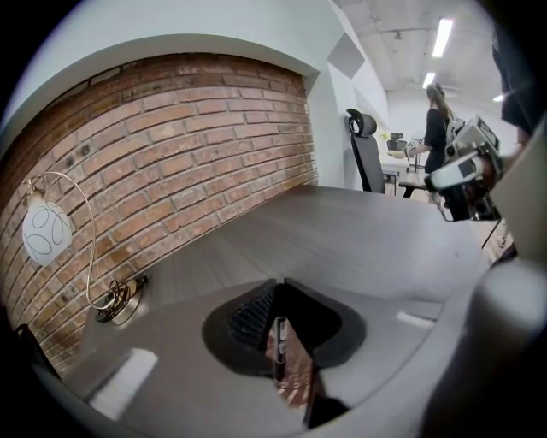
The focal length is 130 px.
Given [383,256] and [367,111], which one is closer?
[383,256]

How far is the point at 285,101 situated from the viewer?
1.772 feet

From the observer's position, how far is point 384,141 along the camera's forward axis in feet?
4.05

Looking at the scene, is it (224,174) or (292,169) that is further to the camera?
(292,169)

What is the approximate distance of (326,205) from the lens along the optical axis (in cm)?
45.9

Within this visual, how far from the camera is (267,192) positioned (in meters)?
0.61

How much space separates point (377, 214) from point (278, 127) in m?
0.57

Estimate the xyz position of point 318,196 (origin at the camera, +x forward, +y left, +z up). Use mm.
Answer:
(545, -190, 92)

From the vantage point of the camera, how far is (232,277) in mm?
263

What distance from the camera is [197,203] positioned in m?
0.42

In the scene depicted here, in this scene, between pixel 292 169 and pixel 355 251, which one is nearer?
pixel 355 251

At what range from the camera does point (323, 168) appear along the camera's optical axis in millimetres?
812

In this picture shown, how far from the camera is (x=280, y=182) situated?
2.143 ft

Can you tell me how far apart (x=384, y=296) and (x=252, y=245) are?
31.5 centimetres

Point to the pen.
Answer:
[278, 342]

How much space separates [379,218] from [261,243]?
0.35 metres

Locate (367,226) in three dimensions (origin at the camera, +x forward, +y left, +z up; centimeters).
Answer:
(31.2, -25.5, -2.5)

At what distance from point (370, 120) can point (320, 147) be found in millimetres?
383
